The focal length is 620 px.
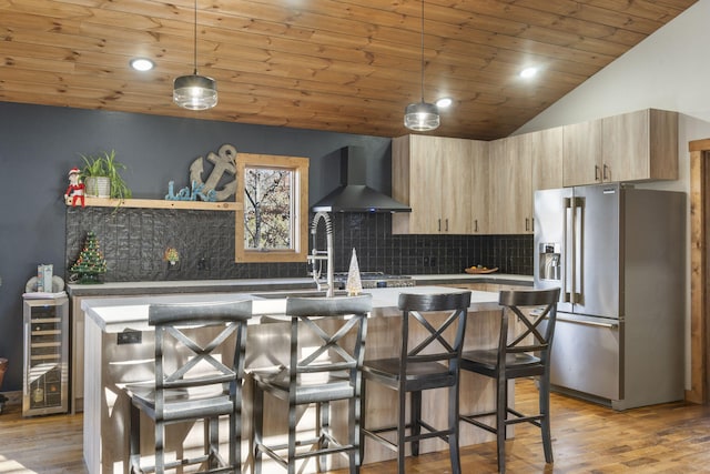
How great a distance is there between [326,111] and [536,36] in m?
1.95

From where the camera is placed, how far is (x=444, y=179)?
6301 mm

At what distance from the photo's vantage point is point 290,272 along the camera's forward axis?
235 inches

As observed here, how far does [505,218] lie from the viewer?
6.34m

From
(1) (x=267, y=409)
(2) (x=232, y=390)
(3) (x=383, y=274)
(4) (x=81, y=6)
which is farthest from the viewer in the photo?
(3) (x=383, y=274)

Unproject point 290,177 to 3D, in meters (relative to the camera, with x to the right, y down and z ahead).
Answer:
(-0.64, -0.59, 6.09)

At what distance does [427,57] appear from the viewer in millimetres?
5137

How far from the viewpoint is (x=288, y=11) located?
430 centimetres

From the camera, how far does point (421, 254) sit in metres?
6.68

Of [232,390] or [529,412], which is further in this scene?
[529,412]

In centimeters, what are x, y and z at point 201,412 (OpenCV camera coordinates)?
(-65, 74, 259)

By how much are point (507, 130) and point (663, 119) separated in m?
1.98

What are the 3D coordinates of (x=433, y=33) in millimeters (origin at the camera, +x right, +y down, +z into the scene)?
(616, -1600, 4848)

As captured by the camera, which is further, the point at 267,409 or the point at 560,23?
the point at 560,23

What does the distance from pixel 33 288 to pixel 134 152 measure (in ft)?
4.55

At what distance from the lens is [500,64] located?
5.45 meters

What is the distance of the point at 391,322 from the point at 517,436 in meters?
1.28

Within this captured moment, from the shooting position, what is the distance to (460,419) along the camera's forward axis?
11.2 ft

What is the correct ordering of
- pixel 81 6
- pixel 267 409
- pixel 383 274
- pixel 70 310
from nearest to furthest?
pixel 267 409
pixel 81 6
pixel 70 310
pixel 383 274

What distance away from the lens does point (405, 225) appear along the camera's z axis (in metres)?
6.21

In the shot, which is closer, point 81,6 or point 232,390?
point 232,390

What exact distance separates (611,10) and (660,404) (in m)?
3.17

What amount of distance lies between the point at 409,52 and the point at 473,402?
282cm
